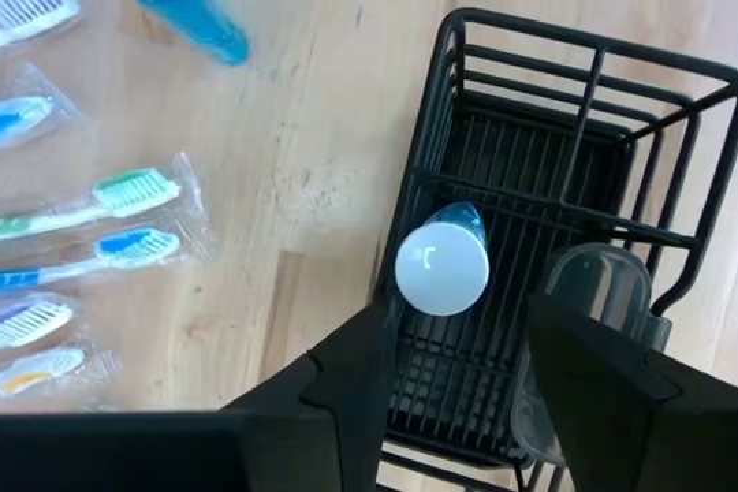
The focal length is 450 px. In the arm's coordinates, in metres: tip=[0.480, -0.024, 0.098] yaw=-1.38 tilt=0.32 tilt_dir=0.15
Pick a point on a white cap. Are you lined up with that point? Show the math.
White cap: pixel (440, 264)
Spot straight below the gripper: (447, 274)
Offset right in the picture ≈ -0.008 m
Offset up in the picture ≈ 0.014 m
Picture right, in the arm's axes = (cos(yaw), sin(yaw)) = (cos(-1.38), sin(-1.38)) = (0.190, -0.982)
Picture up, in the arm's axes = (-sin(yaw), cos(yaw)) = (0.982, 0.190)
Move = offset right × picture right + offset up × picture up = -0.008 × (0.190, -0.982) + 0.014 × (0.982, 0.190) = (0.012, 0.011) m
Goal = tip + move = (0.480, -0.024) + (0.012, 0.011) = (0.492, -0.013) m
Distance to move = √(0.012² + 0.011²) = 0.016 m
Lined up (within 0.02 m)? 0.016 < 0.02, so yes
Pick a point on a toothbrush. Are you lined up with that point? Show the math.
Toothbrush: pixel (134, 248)
Spot straight below the gripper: (447, 274)
Offset right in the picture ≈ -0.141 m
Offset up in the picture ≈ 0.013 m
Picture right, in the arm's axes = (cos(yaw), sin(yaw)) = (cos(-1.38), sin(-1.38)) = (0.190, -0.982)
Picture up, in the arm's axes = (-sin(yaw), cos(yaw)) = (0.982, 0.190)
Move = offset right × picture right + offset up × picture up = -0.141 × (0.190, -0.982) + 0.013 × (0.982, 0.190) = (-0.014, 0.141) m
Goal = tip + move = (0.480, -0.024) + (-0.014, 0.141) = (0.466, 0.117) m
Distance to move = √((-0.014)² + 0.141²) = 0.142 m
Lined up (within 0.02 m)? 0.142 ≥ 0.02, so no
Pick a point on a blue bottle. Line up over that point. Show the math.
Blue bottle: pixel (194, 26)
Spot straight below the gripper: (447, 274)
Offset right in the picture ≈ -0.095 m
Offset up in the picture ≈ 0.095 m
Picture right, in the arm's axes = (cos(yaw), sin(yaw)) = (cos(-1.38), sin(-1.38)) = (0.190, -0.982)
Picture up, in the arm's axes = (-sin(yaw), cos(yaw)) = (0.982, 0.190)
Move = offset right × picture right + offset up × picture up = -0.095 × (0.190, -0.982) + 0.095 × (0.982, 0.190) = (0.075, 0.111) m
Goal = tip + move = (0.480, -0.024) + (0.075, 0.111) = (0.555, 0.087) m
Distance to move = √(0.075² + 0.111²) = 0.134 m
Lined up already (within 0.02 m)? 0.134 ≥ 0.02, so no
